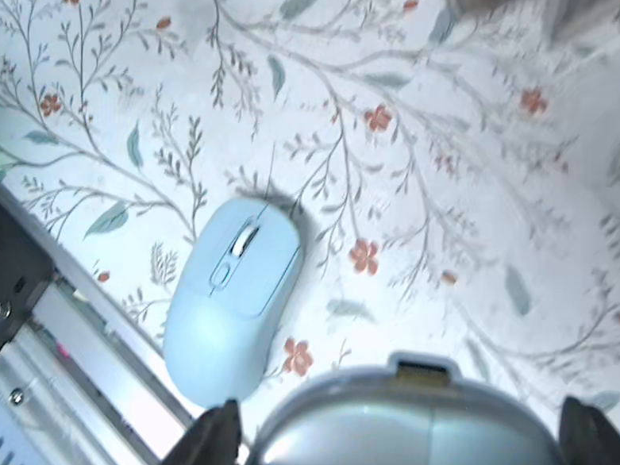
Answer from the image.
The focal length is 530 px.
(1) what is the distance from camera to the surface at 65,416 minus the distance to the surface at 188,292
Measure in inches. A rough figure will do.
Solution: 3 inches
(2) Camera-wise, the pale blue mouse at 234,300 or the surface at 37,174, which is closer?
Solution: the pale blue mouse at 234,300
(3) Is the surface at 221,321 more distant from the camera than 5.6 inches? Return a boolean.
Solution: true
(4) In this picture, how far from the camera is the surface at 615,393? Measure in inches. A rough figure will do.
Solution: 10 inches
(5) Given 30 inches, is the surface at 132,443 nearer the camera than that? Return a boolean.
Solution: true
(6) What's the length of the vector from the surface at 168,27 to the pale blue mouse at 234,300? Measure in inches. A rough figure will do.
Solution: 7 inches
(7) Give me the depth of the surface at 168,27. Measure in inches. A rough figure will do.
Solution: 14 inches
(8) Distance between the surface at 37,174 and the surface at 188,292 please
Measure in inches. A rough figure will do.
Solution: 6 inches
